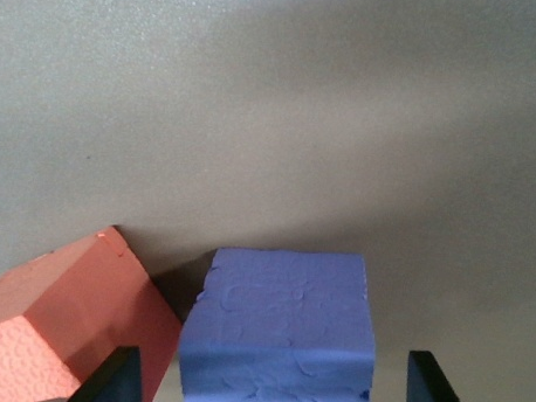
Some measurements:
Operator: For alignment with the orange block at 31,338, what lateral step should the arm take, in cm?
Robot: 7.0 left
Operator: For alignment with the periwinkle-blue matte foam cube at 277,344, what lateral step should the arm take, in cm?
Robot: 0.3 right
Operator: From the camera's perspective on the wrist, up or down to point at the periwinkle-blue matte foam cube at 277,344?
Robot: up
